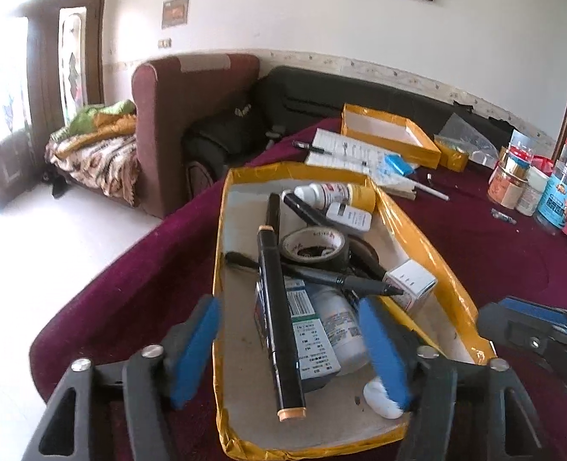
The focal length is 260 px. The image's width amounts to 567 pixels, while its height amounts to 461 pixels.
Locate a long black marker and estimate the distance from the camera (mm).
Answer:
[278, 319], 141 mm

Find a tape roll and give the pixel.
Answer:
(314, 244)

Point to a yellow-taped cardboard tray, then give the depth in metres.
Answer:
[430, 251], 0.219 metres

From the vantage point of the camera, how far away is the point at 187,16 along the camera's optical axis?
1582mm

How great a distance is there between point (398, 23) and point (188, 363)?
6.348 ft

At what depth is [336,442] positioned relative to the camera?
0.400ft

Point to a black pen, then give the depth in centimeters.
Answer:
(336, 278), 16.4 centimeters

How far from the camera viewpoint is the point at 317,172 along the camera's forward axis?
1.070 feet

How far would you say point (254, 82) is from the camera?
1635 millimetres

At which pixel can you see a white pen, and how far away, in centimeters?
(430,191), 41.7 centimeters

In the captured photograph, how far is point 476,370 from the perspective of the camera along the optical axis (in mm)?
60

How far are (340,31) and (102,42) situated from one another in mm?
2670

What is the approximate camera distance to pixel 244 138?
4.347 feet

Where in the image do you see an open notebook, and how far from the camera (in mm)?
(349,152), 488 mm

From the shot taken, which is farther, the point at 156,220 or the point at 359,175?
the point at 156,220

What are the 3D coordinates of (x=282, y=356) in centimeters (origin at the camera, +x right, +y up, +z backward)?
(-0.1, -6.4, -12.3)

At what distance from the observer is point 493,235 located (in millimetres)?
337

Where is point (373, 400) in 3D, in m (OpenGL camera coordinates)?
(0.057, -0.108, -0.134)

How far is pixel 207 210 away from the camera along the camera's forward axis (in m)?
0.297

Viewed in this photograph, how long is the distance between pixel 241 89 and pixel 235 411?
5.731 feet

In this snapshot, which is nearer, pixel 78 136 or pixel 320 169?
pixel 320 169

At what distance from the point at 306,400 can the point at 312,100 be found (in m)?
1.639

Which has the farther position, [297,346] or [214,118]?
[214,118]
